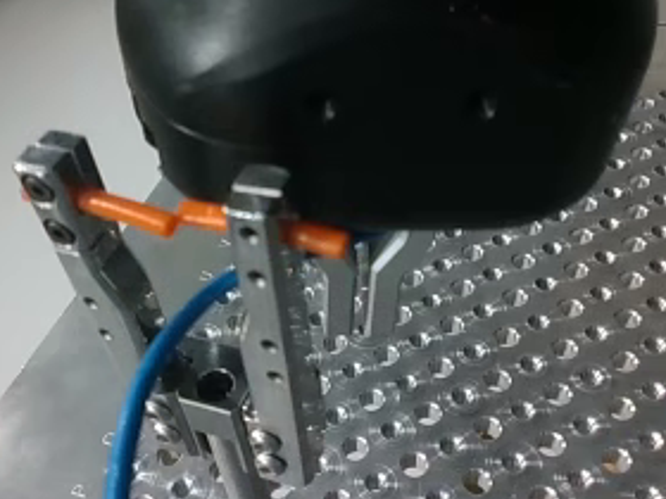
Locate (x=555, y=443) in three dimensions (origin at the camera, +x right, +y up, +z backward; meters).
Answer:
(0.074, -0.065, -0.242)

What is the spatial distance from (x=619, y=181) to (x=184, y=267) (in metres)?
0.20

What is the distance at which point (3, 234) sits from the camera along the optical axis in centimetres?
142.8

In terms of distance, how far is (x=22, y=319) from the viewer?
4.214ft

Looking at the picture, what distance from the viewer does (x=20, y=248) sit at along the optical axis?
1.40 meters

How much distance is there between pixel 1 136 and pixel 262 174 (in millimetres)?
1749

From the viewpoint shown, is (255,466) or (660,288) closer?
(255,466)

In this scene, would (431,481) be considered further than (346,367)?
No

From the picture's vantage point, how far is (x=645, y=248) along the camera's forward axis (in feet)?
1.00

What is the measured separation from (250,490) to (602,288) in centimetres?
20.4

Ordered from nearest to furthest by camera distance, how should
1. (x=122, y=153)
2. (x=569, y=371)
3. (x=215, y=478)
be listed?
1. (x=215, y=478)
2. (x=569, y=371)
3. (x=122, y=153)

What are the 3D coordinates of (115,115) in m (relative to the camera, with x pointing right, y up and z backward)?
(-0.498, 0.307, -1.652)

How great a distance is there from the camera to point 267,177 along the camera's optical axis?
7.7cm

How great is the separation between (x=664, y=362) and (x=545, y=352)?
0.04m

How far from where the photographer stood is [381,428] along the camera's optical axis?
25.1 centimetres

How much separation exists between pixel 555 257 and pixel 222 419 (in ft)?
0.74

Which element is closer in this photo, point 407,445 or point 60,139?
point 60,139

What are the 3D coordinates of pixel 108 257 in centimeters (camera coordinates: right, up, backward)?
(-2.9, -0.1, -9.1)

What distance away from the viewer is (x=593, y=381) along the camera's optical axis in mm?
259

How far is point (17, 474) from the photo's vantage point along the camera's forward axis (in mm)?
241

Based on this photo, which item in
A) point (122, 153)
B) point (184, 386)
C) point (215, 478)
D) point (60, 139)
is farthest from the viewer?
point (122, 153)

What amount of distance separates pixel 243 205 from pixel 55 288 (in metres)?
1.35

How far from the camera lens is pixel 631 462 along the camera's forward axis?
0.23 metres
